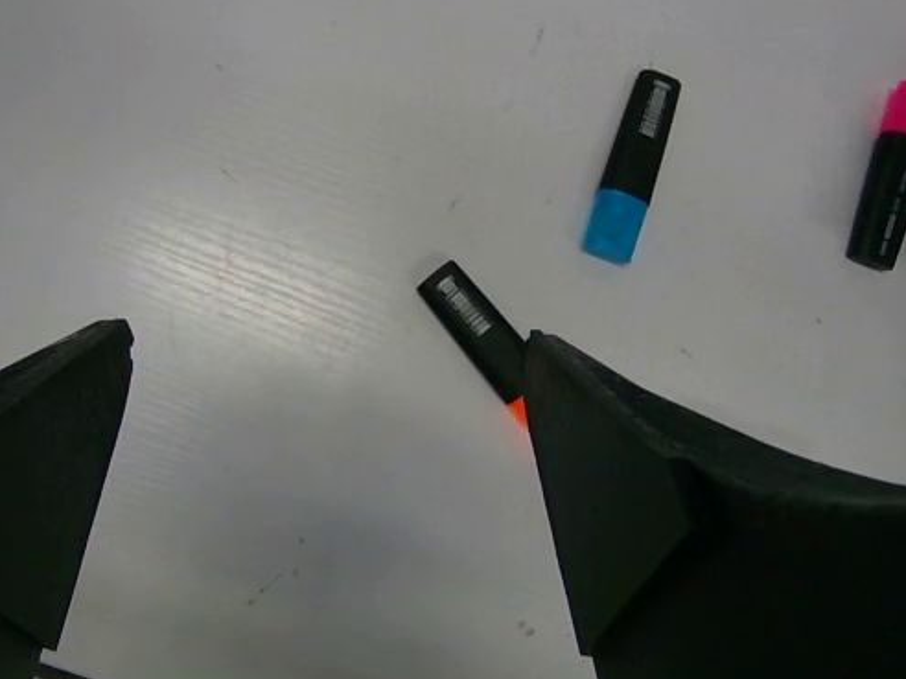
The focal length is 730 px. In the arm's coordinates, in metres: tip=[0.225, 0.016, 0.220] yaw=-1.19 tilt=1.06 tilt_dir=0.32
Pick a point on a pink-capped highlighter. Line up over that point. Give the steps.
Pink-capped highlighter: pixel (901, 149)
Going straight down, the gripper lands at: (294, 370)
Offset right in the picture ≈ 0.321 m
Offset up in the picture ≈ 0.119 m
Picture right, in the arm's axes = (cos(yaw), sin(yaw)) = (cos(-1.19), sin(-1.19)) = (0.372, -0.928)
Picture up, in the arm's axes = (-sin(yaw), cos(yaw)) = (0.928, 0.372)
Move = offset right · picture right + offset up · picture up = 0.321 · (0.372, -0.928) + 0.119 · (0.928, 0.372) = (0.230, -0.254) m
Target = tip + move = (0.225, 0.016) + (0.230, -0.254) = (0.455, -0.238) m
Length of the move = √(0.230² + (-0.254)²) = 0.343 m
Already lined up (within 0.02 m)? 0.343 ≥ 0.02, so no
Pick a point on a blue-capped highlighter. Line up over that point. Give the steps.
Blue-capped highlighter: pixel (636, 159)
Going straight down, the gripper lands at: (294, 370)
Offset right in the picture ≈ 0.171 m
Offset up in the picture ≈ 0.108 m
Picture right, in the arm's axes = (cos(yaw), sin(yaw)) = (cos(-1.19), sin(-1.19)) = (0.372, -0.928)
Picture up, in the arm's axes = (-sin(yaw), cos(yaw)) = (0.928, 0.372)
Move = offset right · picture right + offset up · picture up = 0.171 · (0.372, -0.928) + 0.108 · (0.928, 0.372) = (0.164, -0.119) m
Target = tip + move = (0.225, 0.016) + (0.164, -0.119) = (0.389, -0.103) m
Length of the move = √(0.164² + (-0.119)²) = 0.203 m
Already lined up (within 0.02 m)? 0.203 ≥ 0.02, so no
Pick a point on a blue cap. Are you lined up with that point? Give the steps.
Blue cap: pixel (619, 214)
Going straight down, the gripper lands at: (294, 370)
Offset right in the picture ≈ 0.162 m
Offset up in the picture ≈ 0.079 m
Picture right, in the arm's axes = (cos(yaw), sin(yaw)) = (cos(-1.19), sin(-1.19)) = (0.372, -0.928)
Picture up, in the arm's axes = (-sin(yaw), cos(yaw)) = (0.928, 0.372)
Move = offset right · picture right + offset up · picture up = 0.162 · (0.372, -0.928) + 0.079 · (0.928, 0.372) = (0.134, -0.121) m
Target = tip + move = (0.225, 0.016) + (0.134, -0.121) = (0.359, -0.105) m
Length of the move = √(0.134² + (-0.121)²) = 0.181 m
Lined up (within 0.02 m)? 0.181 ≥ 0.02, so no
